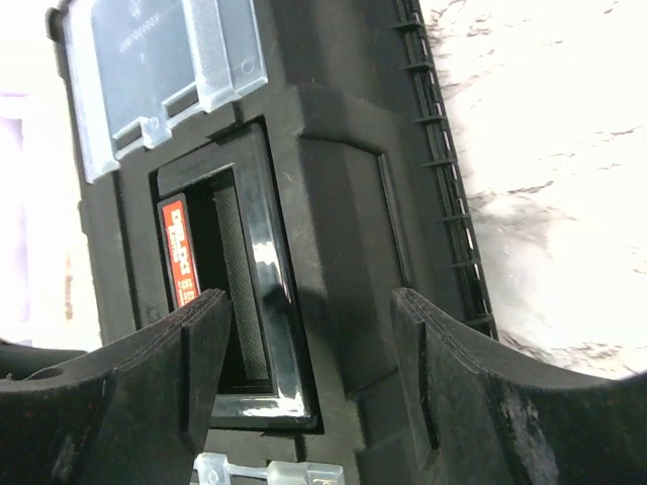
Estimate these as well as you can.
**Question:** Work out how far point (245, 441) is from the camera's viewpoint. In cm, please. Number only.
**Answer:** 16.7

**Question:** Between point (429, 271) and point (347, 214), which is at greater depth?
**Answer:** point (429, 271)

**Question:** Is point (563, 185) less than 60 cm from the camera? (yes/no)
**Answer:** Yes

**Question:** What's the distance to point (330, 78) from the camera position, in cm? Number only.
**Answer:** 16.7

